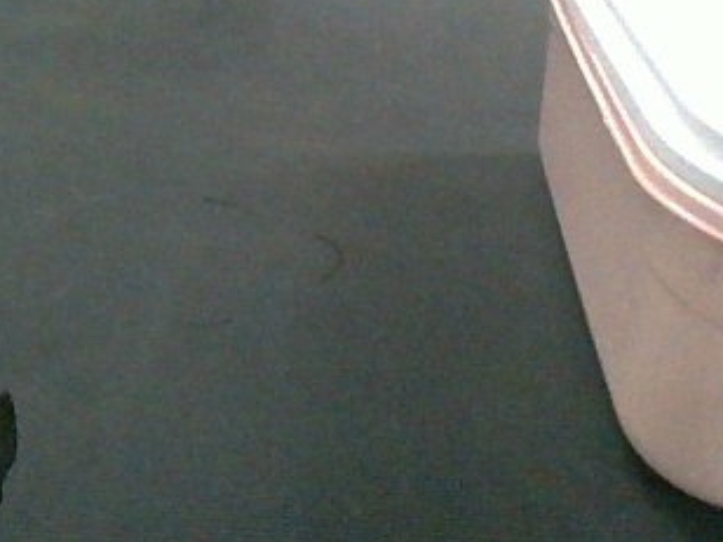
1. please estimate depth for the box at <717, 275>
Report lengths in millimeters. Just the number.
290
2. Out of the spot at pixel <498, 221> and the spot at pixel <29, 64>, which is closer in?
spot at pixel <498, 221>
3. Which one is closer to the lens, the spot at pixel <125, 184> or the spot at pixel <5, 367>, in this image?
spot at pixel <5, 367>
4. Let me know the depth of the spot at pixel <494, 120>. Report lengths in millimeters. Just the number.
623
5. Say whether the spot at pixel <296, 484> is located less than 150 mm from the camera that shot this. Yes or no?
no
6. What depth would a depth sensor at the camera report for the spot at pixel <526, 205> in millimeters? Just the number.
536
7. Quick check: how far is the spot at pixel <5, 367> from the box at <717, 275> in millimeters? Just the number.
290
